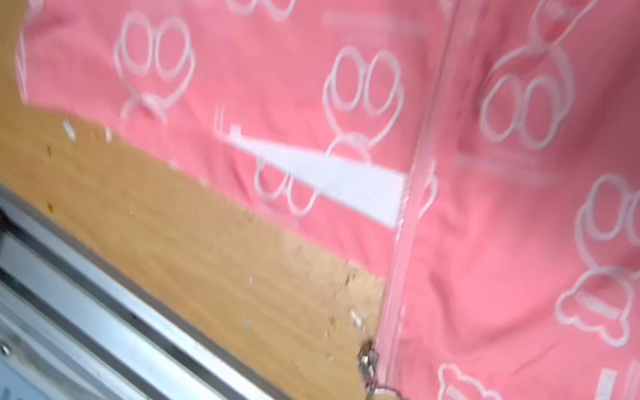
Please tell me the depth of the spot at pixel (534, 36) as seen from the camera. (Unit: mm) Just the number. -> 181
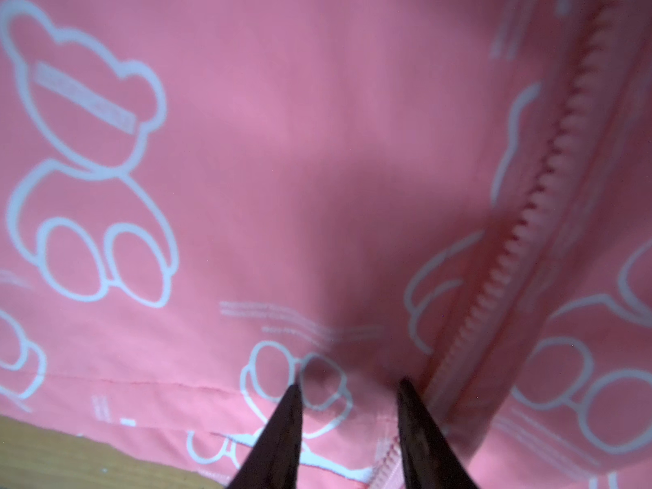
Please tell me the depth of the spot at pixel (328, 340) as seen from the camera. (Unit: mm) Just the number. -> 79
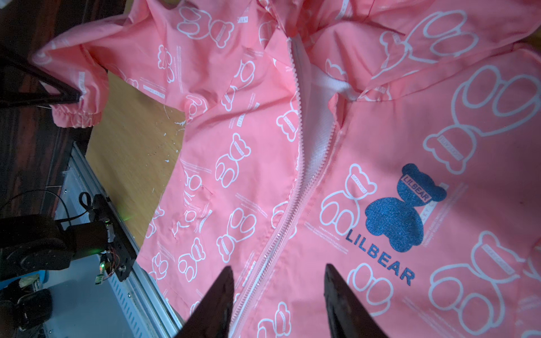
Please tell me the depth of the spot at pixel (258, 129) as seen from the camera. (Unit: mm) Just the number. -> 233
